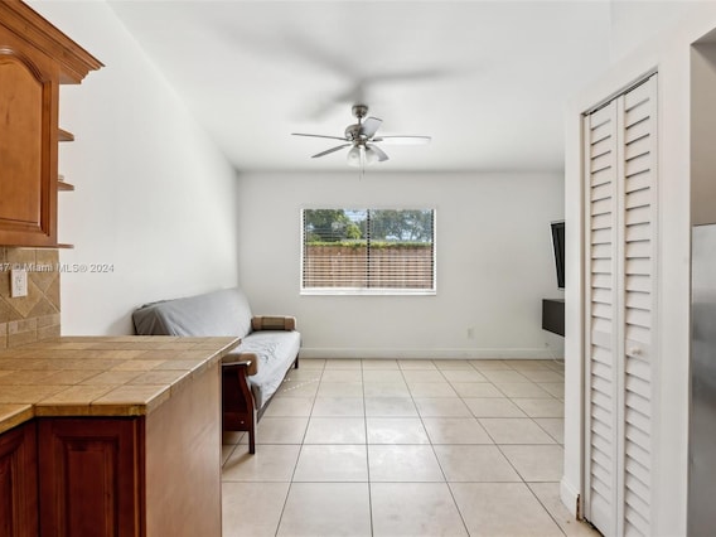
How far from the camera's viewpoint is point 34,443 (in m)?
0.83

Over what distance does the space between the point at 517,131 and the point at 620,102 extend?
6.95 feet

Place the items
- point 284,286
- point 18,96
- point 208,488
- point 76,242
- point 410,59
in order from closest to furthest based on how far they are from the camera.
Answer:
point 18,96
point 208,488
point 76,242
point 410,59
point 284,286

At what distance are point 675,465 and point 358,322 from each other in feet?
12.0

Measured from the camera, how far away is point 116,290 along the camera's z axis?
6.54 feet

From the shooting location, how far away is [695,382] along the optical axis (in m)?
1.11

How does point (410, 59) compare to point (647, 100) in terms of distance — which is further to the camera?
point (410, 59)

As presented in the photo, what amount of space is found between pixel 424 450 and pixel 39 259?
7.43ft

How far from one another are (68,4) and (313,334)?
3727 millimetres

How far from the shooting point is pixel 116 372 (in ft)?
3.47

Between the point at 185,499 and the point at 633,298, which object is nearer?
the point at 185,499

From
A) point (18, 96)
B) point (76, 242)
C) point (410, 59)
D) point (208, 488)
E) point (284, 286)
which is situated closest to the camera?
point (18, 96)

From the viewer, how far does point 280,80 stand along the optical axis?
97.3 inches

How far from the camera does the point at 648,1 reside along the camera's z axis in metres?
1.46

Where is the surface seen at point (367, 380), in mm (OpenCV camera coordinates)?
(96, 1161, 3786)

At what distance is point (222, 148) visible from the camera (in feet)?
12.4

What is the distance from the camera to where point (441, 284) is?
4.72 meters

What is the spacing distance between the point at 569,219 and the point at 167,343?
1.88 meters

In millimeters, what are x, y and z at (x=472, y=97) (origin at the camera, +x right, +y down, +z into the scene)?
(862, -1292, 2758)

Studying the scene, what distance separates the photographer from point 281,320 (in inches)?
160

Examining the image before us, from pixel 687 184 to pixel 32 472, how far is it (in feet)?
6.44

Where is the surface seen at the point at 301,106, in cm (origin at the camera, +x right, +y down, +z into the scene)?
(-44, -127, 285)

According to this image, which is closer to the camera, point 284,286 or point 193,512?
point 193,512
